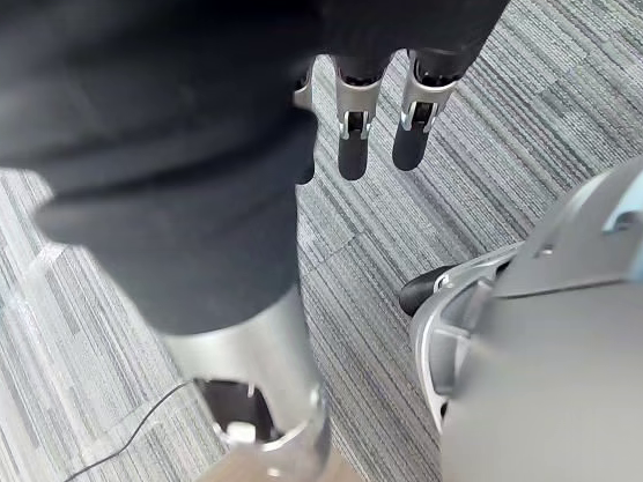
Is the point at (363,43) more in the foreground than the point at (141,445)?
yes
Work out which of the point at (108,316) and the point at (404,131) is closer to the camera.
the point at (404,131)
what is distance of the point at (160,319) to the camera
Report lengths in inches. Write numbers in words.
three inches
